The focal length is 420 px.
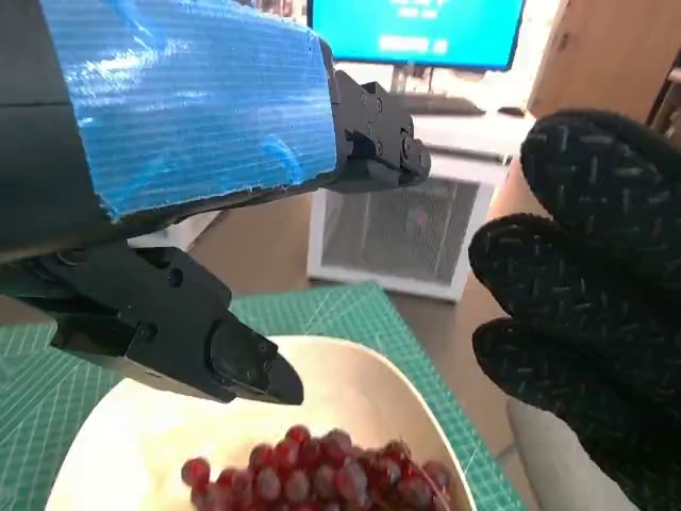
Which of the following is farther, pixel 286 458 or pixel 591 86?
pixel 591 86

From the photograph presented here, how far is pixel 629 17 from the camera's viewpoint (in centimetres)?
262.1

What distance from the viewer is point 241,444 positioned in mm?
311

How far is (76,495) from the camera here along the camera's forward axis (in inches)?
8.94

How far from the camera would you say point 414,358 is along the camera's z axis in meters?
0.407

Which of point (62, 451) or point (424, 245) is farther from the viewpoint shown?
point (424, 245)

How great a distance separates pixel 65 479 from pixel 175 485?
0.074m

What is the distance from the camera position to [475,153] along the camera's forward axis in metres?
1.129

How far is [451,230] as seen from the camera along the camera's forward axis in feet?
4.874

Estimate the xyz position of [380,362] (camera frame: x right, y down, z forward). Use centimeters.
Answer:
(3.2, 8.2, 32.8)

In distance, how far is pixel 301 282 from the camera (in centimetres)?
173.6

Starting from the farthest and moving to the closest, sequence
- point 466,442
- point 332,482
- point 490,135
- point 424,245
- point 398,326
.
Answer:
point 424,245
point 490,135
point 398,326
point 466,442
point 332,482

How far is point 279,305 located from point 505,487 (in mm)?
273

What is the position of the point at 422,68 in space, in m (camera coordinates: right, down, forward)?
(0.245, -0.552, 1.210)

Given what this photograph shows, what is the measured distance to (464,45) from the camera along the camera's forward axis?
1144 millimetres

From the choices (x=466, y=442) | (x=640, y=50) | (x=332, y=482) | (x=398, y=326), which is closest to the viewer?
(x=332, y=482)

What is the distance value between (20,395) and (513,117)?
1323 millimetres

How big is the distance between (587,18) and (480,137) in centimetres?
249.8

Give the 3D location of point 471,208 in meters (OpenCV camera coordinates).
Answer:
(0.454, -0.171, 1.424)

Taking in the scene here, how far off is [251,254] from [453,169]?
105.2cm

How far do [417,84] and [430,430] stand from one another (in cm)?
127.4

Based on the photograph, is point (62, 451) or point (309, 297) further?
point (309, 297)

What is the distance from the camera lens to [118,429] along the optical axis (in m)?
0.267
